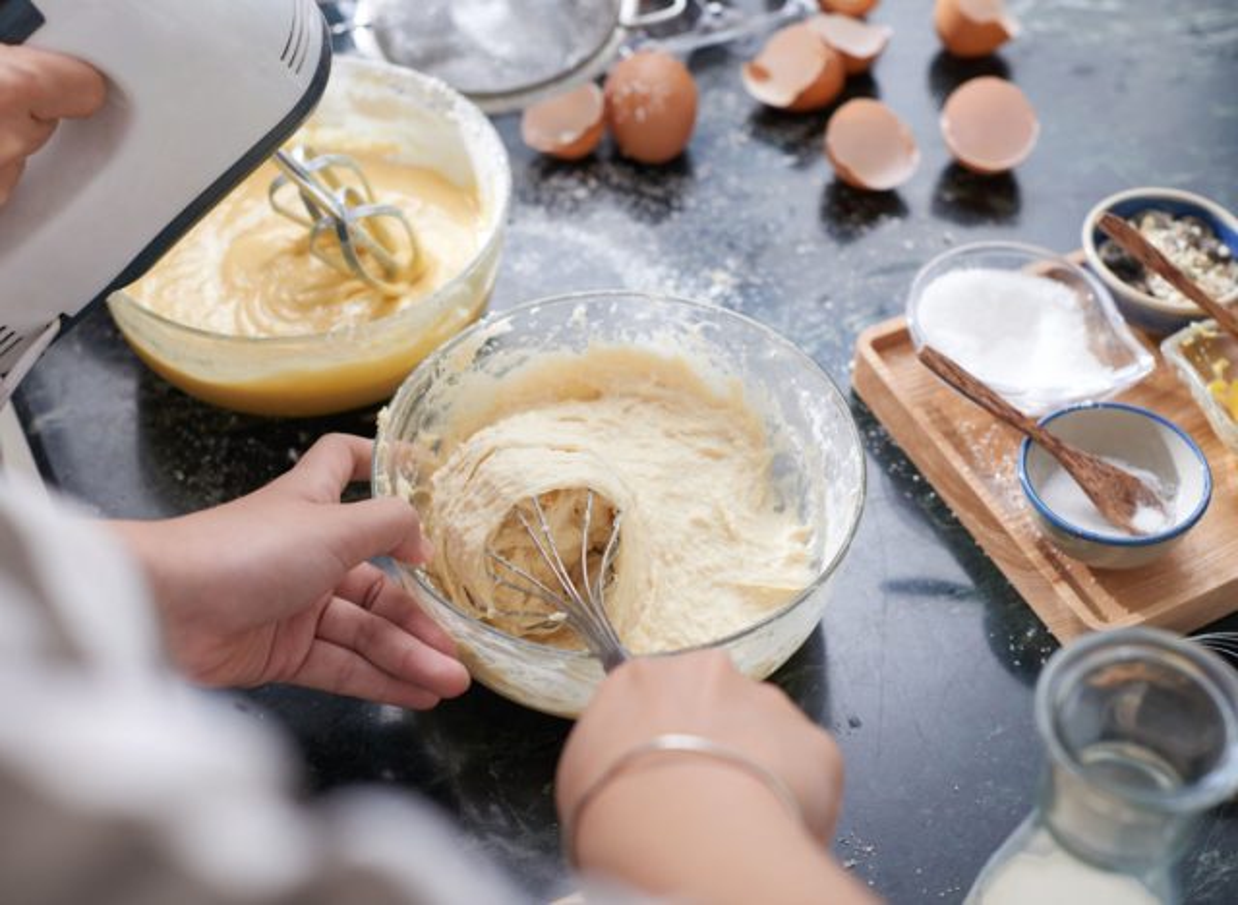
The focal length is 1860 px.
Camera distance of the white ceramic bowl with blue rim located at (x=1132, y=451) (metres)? 0.865 meters.
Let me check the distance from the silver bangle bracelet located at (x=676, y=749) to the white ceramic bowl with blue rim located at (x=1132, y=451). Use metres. 0.355 meters.
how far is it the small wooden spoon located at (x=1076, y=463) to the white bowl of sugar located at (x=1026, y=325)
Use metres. 0.112 meters.
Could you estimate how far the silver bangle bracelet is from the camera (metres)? 0.603 meters.
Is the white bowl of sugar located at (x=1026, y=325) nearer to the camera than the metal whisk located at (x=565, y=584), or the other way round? The metal whisk.
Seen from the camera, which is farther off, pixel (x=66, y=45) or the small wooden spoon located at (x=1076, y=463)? The small wooden spoon located at (x=1076, y=463).
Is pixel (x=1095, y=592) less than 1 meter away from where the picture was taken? Yes.
